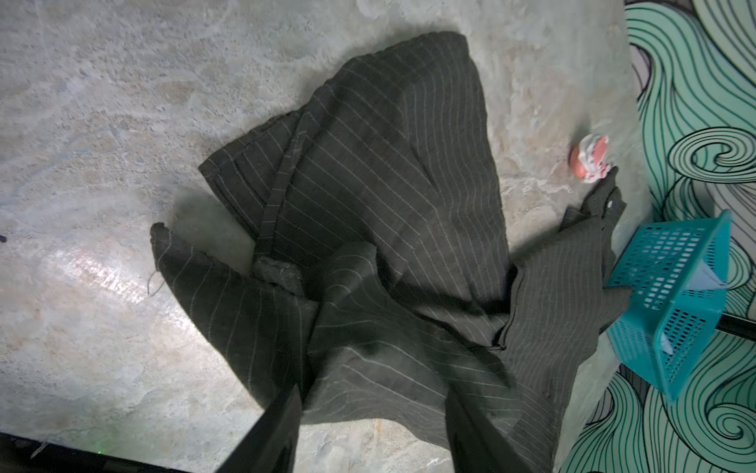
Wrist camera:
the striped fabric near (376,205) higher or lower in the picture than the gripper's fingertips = higher
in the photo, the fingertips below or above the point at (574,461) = above
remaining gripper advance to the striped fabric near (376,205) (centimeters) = 15
